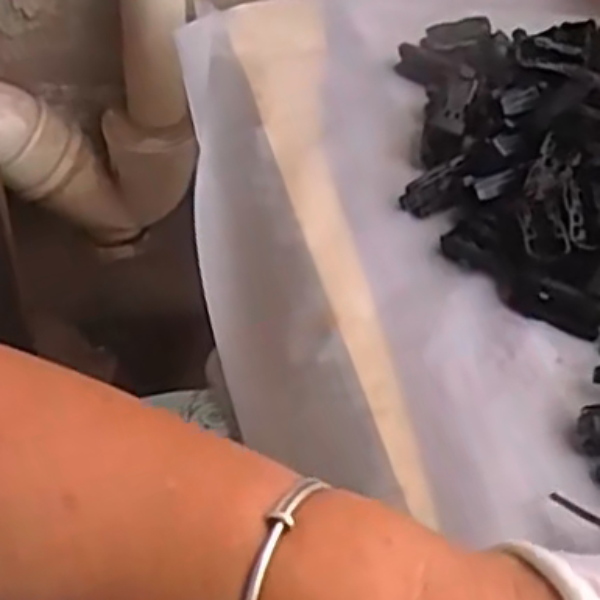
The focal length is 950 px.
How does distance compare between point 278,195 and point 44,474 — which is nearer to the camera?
point 44,474

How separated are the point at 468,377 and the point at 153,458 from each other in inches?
7.23

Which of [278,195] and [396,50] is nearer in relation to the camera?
[278,195]

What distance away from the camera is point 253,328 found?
1.622ft

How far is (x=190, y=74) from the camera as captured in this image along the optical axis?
0.604 metres

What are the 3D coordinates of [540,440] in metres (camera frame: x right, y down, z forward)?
(0.106, 0.062, 0.424)

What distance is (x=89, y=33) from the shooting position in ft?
2.542

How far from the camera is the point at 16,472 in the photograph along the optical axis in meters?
0.296

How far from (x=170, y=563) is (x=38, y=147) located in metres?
0.532

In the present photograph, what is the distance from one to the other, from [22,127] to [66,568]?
52.4 centimetres

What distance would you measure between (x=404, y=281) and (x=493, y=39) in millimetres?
197

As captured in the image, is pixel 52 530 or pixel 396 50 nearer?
pixel 52 530

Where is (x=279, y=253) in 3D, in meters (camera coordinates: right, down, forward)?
(-0.011, -0.025, 0.504)

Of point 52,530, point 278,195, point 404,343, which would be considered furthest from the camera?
point 278,195

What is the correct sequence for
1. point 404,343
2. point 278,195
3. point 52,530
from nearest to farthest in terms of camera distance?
point 52,530, point 404,343, point 278,195

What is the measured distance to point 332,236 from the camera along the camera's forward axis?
20.18 inches

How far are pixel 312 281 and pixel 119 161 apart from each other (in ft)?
1.135

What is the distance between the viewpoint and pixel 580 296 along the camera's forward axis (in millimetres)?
460

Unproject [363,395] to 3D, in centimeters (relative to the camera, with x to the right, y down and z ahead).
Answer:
(2.9, 4.4, 44.1)

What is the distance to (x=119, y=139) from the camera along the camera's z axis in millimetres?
775

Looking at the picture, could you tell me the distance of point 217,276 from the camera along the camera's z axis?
51.1 cm

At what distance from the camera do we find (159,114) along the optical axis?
29.86 inches

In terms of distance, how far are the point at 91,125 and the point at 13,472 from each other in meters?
0.579
